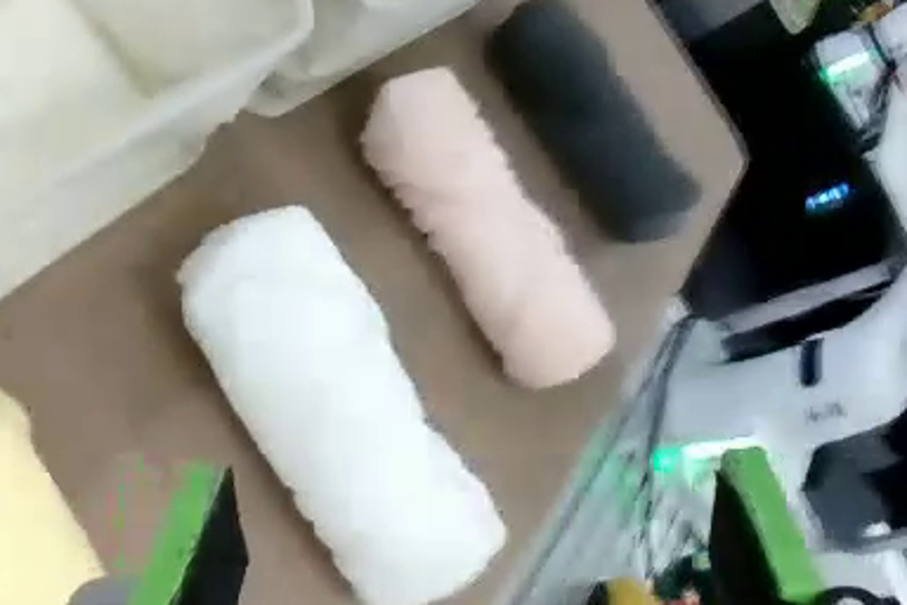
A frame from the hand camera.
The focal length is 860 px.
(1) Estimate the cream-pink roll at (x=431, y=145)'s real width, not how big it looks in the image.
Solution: 2.6 inches
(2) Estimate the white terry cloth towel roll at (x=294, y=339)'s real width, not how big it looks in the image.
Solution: 3.0 inches
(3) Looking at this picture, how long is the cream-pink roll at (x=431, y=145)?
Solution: 8.4 inches
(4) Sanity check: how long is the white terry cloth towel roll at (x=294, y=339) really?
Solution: 8.1 inches
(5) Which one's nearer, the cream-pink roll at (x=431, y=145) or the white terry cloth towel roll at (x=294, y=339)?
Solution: the white terry cloth towel roll
